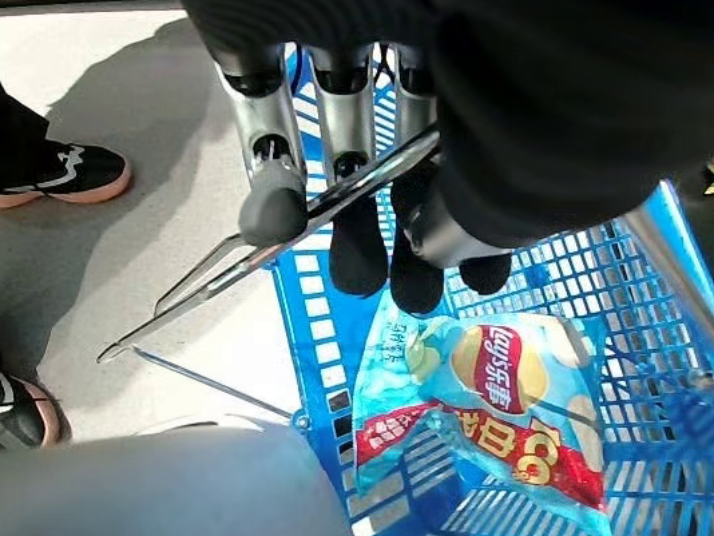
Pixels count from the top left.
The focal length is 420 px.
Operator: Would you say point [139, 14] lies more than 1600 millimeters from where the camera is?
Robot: Nope
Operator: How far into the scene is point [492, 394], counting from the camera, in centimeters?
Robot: I'd say 27 centimeters.
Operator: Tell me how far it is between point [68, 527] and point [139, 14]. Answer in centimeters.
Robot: Straight line: 87 centimeters.
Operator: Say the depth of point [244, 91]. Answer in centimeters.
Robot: 10 centimeters, roughly.
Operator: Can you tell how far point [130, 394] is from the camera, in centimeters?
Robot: The depth is 58 centimeters.
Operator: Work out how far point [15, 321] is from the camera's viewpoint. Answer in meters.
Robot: Looks like 0.61 meters.
